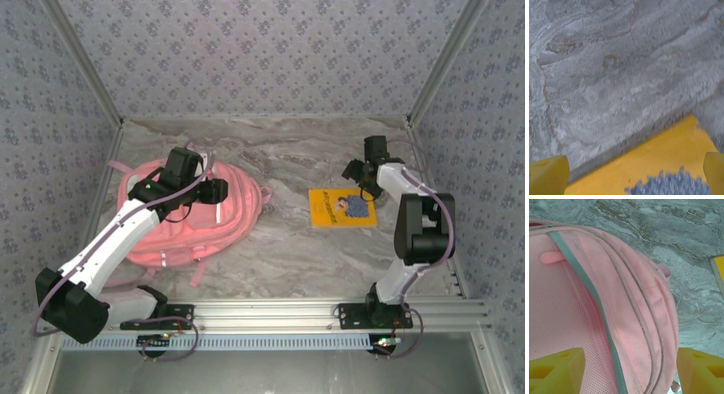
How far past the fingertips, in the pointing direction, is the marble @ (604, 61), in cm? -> 8.2 cm
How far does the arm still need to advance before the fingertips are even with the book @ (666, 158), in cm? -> 3.1 cm
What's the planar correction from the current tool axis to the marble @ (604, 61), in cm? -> 2.8 cm to the left, then 3.9 cm up
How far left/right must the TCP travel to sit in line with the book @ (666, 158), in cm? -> 2.6 cm to the right
